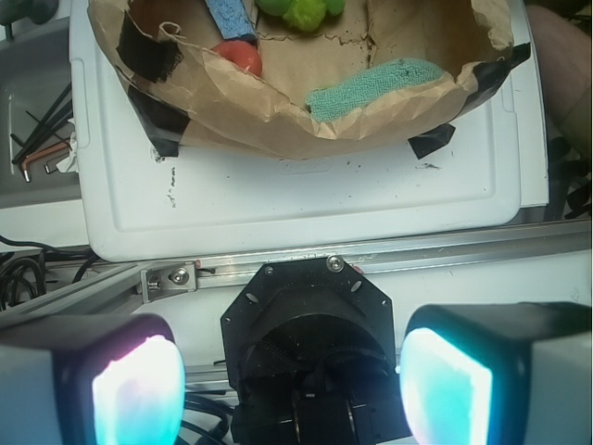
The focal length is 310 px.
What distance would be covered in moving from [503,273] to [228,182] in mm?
260

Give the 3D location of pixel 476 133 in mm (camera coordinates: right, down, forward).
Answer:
(175, -83, 265)

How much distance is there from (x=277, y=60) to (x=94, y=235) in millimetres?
224

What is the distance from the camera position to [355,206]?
0.27 metres

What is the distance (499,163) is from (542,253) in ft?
0.30

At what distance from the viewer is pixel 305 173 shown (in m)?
0.27

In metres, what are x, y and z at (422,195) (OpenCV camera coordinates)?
(0.123, -0.028, 0.266)

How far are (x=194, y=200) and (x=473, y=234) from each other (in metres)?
0.25

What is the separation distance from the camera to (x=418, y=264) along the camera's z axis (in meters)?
0.27

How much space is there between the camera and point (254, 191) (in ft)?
0.89

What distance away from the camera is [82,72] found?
0.27m

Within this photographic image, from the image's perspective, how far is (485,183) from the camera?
0.26 meters

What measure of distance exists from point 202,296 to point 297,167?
0.14 metres

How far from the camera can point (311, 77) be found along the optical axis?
25.3cm

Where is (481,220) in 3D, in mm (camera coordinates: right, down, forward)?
(176, -6, 262)

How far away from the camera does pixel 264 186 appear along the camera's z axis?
271 mm

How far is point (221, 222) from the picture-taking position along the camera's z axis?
27.1cm

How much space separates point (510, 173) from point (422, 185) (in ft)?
0.27
